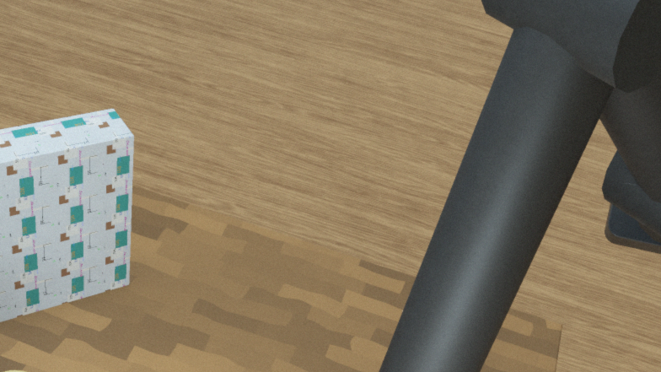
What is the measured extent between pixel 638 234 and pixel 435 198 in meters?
1.64

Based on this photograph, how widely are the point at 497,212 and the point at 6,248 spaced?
23.60 inches

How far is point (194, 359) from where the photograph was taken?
3.429ft

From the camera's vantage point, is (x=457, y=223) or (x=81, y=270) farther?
(x=81, y=270)

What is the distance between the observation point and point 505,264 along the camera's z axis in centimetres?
62.4

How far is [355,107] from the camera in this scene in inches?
110.02

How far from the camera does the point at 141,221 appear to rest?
122.3cm

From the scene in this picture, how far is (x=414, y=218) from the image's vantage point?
2.40 metres

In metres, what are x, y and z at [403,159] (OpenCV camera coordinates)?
(0.206, -0.074, 2.608)

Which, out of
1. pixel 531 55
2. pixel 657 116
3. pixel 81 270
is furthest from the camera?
pixel 81 270

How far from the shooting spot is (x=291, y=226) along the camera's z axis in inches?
90.27

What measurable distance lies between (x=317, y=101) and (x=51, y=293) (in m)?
1.79

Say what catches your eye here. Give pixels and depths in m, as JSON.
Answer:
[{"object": "box", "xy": [52, 211], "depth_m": 0.992}]

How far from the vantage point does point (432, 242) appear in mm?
656

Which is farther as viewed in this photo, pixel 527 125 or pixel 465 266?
pixel 465 266

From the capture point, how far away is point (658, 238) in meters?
0.78

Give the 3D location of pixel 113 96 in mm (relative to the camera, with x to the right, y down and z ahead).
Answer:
(-624, -257, 2636)

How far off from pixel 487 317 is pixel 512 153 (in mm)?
131
